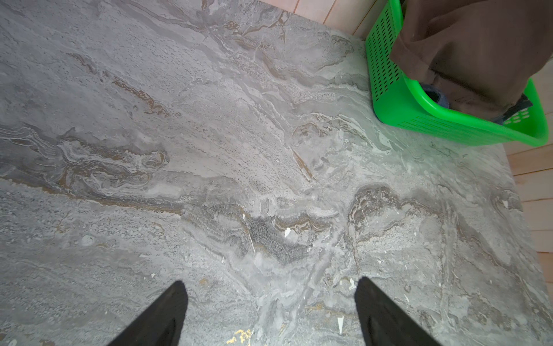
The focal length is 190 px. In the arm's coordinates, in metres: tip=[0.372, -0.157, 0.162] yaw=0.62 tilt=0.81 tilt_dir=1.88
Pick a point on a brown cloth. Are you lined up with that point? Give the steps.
Brown cloth: at (471, 47)
Where the gripper would land if it went straight down: (229, 262)
Error right in the picture: about 0.280 m
Error up in the picture: about 0.249 m
Picture right, in the arm's axes = (cos(yaw), sin(yaw)) = (cos(0.62), sin(0.62)) = (0.814, 0.581)
Picture up, in the arm's axes = (-sin(yaw), cos(yaw)) = (-0.581, 0.814)
Move = error right * picture right + error up * picture up = 0.280 * (0.814, 0.581) + 0.249 * (-0.581, 0.814) = (0.083, 0.365) m
Goal = tip + move = (0.372, -0.157) + (0.083, 0.365) = (0.455, 0.208) m
Length of the move = sqrt(0.083^2 + 0.365^2) = 0.374 m
Lined up (within 0.02 m)? 0.374 >= 0.02, so no
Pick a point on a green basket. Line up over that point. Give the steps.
Green basket: at (406, 108)
Where the gripper would land if it went straight down: (229, 262)
Error right in the picture: about 0.257 m
Error up in the picture: about 0.211 m
Picture right, in the arm's axes = (cos(yaw), sin(yaw)) = (cos(0.62), sin(0.62)) = (0.814, 0.581)
Picture up, in the arm's axes = (-sin(yaw), cos(yaw)) = (-0.581, 0.814)
Move = error right * picture right + error up * picture up = 0.257 * (0.814, 0.581) + 0.211 * (-0.581, 0.814) = (0.087, 0.321) m
Goal = tip + move = (0.372, -0.157) + (0.087, 0.321) = (0.459, 0.164) m
Length of the move = sqrt(0.087^2 + 0.321^2) = 0.333 m
Already lined up (within 0.02 m)? 0.333 >= 0.02, so no
